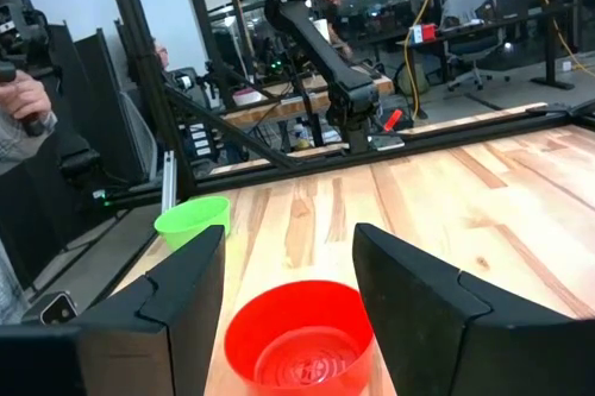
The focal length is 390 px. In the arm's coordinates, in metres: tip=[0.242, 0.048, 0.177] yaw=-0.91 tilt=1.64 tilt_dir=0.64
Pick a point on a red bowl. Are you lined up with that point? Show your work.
Red bowl: pixel (296, 349)
Going straight down, the gripper lands: below the image
Gap right in the image ≈ -0.035 m
Gap up in the image ≈ 0.187 m
Image right, in the arm's axes = (cos(yaw), sin(yaw)) = (cos(-0.91), sin(-0.91)) = (0.614, -0.790)
Image up, in the arm's axes = (-sin(yaw), cos(yaw)) = (0.790, 0.614)
Move = gap right · image right + gap up · image up = -0.035 · (0.614, -0.790) + 0.187 · (0.790, 0.614) = (0.126, 0.142) m
Goal = tip + move = (0.242, 0.048) + (0.126, 0.142) = (0.368, 0.190) m
Distance to move = √(0.126² + 0.142²) = 0.190 m
Lined up (within 0.02 m)? 0.190 ≥ 0.02, so no
